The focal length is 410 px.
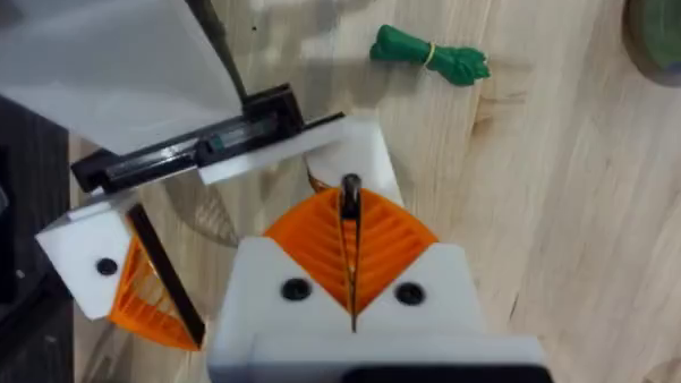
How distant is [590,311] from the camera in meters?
0.460

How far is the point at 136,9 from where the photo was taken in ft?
0.337

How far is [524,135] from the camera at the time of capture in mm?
397

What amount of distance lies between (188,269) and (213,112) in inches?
11.03

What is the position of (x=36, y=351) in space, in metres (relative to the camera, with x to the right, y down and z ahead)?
(-1.009, 0.533, 1.386)

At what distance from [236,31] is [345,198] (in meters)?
0.233

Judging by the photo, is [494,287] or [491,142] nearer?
[491,142]

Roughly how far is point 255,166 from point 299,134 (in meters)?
0.024

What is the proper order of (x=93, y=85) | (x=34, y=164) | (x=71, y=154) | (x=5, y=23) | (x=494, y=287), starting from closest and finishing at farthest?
1. (x=5, y=23)
2. (x=93, y=85)
3. (x=71, y=154)
4. (x=494, y=287)
5. (x=34, y=164)

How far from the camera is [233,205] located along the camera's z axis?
1.290ft

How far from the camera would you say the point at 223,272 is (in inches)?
16.18

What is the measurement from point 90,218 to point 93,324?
27.4cm

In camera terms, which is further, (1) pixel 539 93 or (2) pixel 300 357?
(1) pixel 539 93

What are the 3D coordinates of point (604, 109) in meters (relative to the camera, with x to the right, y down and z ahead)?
(0.255, -0.080, 0.398)

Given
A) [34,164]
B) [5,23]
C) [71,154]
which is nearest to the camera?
[5,23]

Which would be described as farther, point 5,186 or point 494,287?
point 5,186

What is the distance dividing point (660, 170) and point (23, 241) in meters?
1.608

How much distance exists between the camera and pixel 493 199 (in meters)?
0.413

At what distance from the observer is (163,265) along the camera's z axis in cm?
22.7

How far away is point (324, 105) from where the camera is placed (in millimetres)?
374

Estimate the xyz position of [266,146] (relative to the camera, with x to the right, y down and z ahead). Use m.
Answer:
(-0.033, -0.020, 0.185)

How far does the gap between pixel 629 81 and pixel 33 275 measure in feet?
5.362

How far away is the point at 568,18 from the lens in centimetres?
37.1
